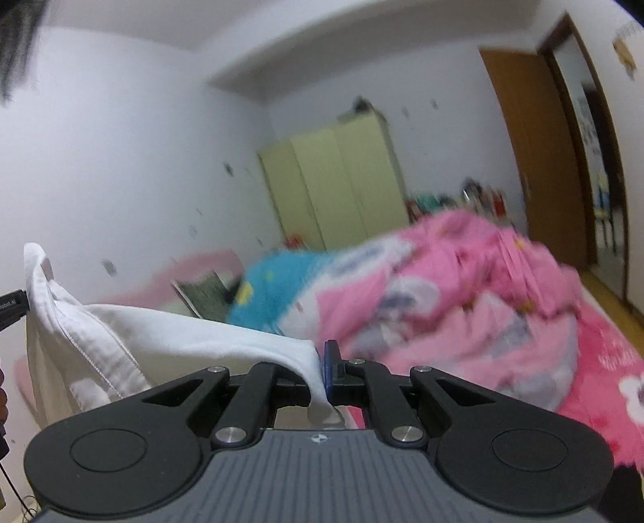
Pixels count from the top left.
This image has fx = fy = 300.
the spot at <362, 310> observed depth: 39.4 in
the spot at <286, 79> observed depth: 94.2 in
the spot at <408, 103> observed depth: 84.2 in
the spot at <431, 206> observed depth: 86.9 in
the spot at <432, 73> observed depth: 78.5 in
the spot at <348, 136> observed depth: 81.5 in
